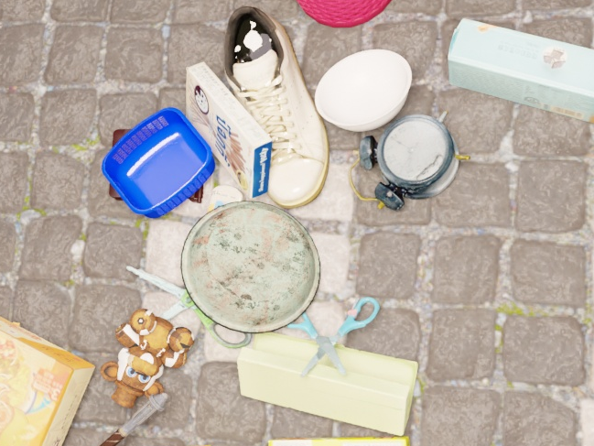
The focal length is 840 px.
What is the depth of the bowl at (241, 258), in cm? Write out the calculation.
Edges: (181, 266), (320, 266)
Physical span ≈ 15.3 cm
Apparent span = 320 - 181 = 139 px
Distance = focal length × physical span / apparent span = 840 × 15.3 / 139 = 92.5 cm
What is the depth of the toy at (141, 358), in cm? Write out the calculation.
Edges: (163, 318), (122, 406)
Physical span ≈ 11.0 cm
Apparent span = √((163 - 122)² + (406 - 318)²) = 97 px
Distance = focal length × physical span / apparent span = 840 × 11.0 / 97 = 95.3 cm
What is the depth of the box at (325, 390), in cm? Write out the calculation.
Edges: (236, 361), (413, 398)
Physical span ≈ 19.5 cm
Apparent span = √((413 - 236)² + (398 - 361)²) = 181 px
Distance = focal length × physical span / apparent span = 840 × 19.5 / 181 = 90.5 cm
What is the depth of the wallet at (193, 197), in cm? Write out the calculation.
Edges: (107, 189), (203, 189)
Physical span ≈ 11.5 cm
Apparent span = 203 - 107 = 96 px
Distance = focal length × physical span / apparent span = 840 × 11.5 / 96 = 100.6 cm
